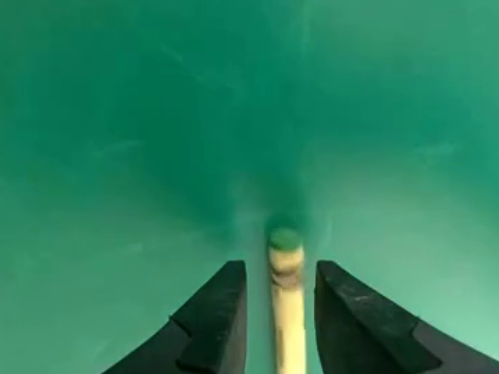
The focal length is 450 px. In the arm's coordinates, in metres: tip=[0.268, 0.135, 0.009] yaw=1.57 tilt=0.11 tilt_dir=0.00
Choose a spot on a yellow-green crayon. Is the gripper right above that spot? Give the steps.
Yellow-green crayon: pixel (287, 338)
Spot straight below the gripper: (288, 274)
Error right in the picture ≈ 0.001 m
Error up in the picture ≈ -0.021 m
Picture right, in the arm's axes = (cos(yaw), sin(yaw)) = (cos(1.57), sin(1.57)) = (0.001, 1.000)
Picture up, in the arm's axes = (-sin(yaw), cos(yaw)) = (-1.000, 0.001)
Move = error right × picture right + error up × picture up = 0.001 × (0.001, 1.000) + (-0.021) × (-1.000, 0.001) = (0.021, 0.001) m
New position = tip + move = (0.268, 0.135) + (0.021, 0.001) = (0.289, 0.136) m
Length of the move = √(0.021² + 0.001²) = 0.021 m
Lined up (within 0.02 m)? 0.021 ≥ 0.02, so no
